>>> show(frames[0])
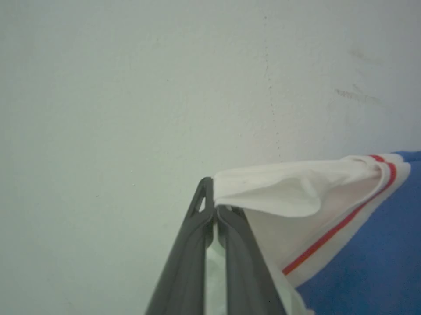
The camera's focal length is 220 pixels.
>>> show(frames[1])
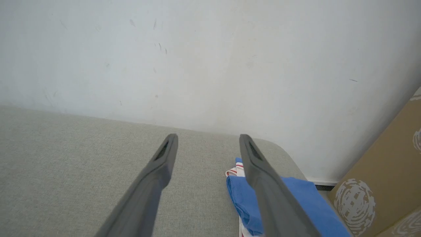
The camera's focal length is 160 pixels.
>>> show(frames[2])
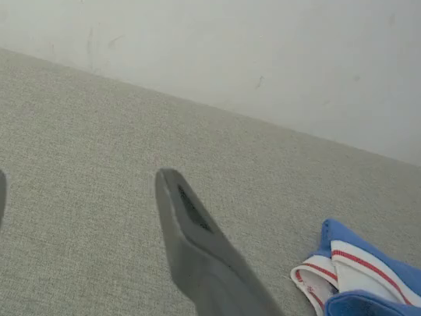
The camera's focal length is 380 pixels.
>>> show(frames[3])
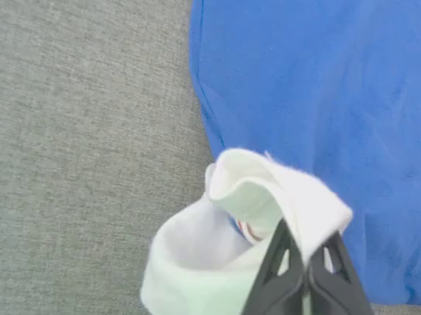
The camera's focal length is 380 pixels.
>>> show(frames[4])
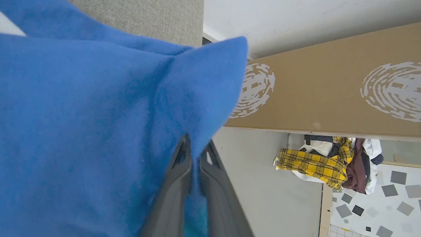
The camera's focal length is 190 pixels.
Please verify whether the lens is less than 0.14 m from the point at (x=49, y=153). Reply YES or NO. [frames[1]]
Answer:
NO
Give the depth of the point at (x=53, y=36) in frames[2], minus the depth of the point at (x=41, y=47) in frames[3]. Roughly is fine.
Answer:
0.38 m
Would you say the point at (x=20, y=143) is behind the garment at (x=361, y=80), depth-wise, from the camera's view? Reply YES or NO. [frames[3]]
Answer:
NO
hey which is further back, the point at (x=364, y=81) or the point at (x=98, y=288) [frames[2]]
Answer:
the point at (x=364, y=81)
